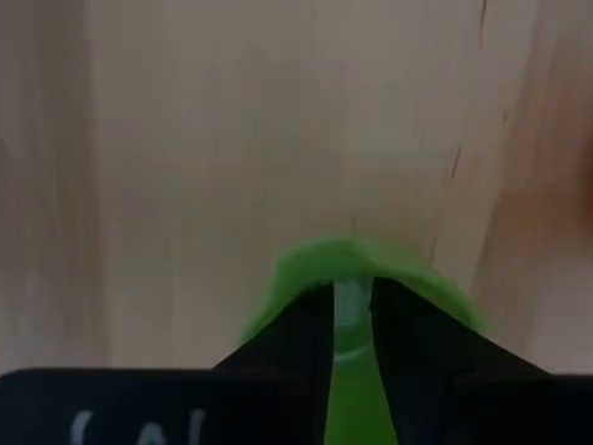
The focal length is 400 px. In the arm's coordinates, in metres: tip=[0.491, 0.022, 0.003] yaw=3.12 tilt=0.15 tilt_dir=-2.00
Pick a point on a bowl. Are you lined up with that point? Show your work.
Bowl: pixel (351, 265)
Spot straight below the gripper: (358, 293)
Error right in the image ~ -0.002 m
Error up in the image ~ 0.009 m
Image right, in the arm's axes = (cos(yaw), sin(yaw)) = (cos(3.12), sin(3.12)) = (-1.000, 0.022)
Image up, in the arm's axes = (-sin(yaw), cos(yaw)) = (-0.022, -1.000)
Move = error right * image right + error up * image up = -0.002 * (-1.000, 0.022) + 0.009 * (-0.022, -1.000) = (0.002, -0.009) m
Target = tip + move = (0.491, 0.022) + (0.002, -0.009) = (0.493, 0.013) m
Distance to move = sqrt(0.002**2 + (-0.009)**2) = 0.009 m
Lined up (within 0.02 m)? 0.009 < 0.02, so yes
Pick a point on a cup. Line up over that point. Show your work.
Cup: pixel (351, 360)
Spot straight below the gripper: (358, 293)
Error right in the image ~ -0.002 m
Error up in the image ~ -0.021 m
Image right, in the arm's axes = (cos(yaw), sin(yaw)) = (cos(3.12), sin(3.12)) = (-1.000, 0.022)
Image up, in the arm's axes = (-sin(yaw), cos(yaw)) = (-0.022, -1.000)
Move = error right * image right + error up * image up = -0.002 * (-1.000, 0.022) + (-0.021) * (-0.022, -1.000) = (0.002, 0.021) m
Target = tip + move = (0.491, 0.022) + (0.002, 0.021) = (0.493, 0.043) m
Distance to move = sqrt(0.002**2 + 0.021**2) = 0.021 m
Already lined up (within 0.02 m)? 0.021 >= 0.02, so no
